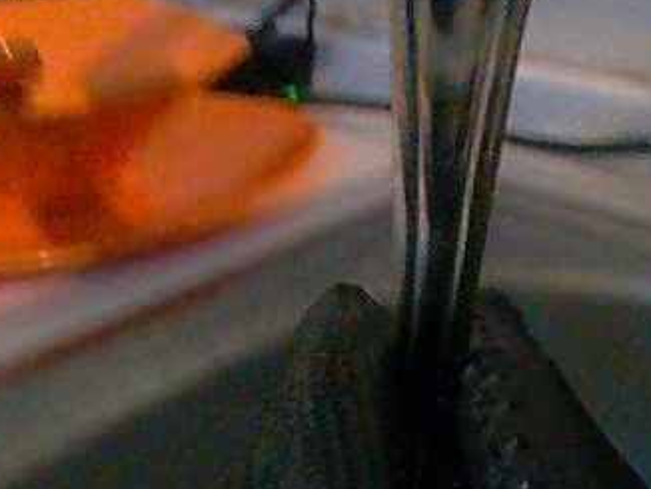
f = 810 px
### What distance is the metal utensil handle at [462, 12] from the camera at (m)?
Around 0.073 metres.

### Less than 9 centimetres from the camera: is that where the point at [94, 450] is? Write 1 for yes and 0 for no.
0

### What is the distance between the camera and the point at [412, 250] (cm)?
It's about 7.6 centimetres away.

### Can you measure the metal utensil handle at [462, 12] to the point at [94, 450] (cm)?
About 16.3 centimetres apart.

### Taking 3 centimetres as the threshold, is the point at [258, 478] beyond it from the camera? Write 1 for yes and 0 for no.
1

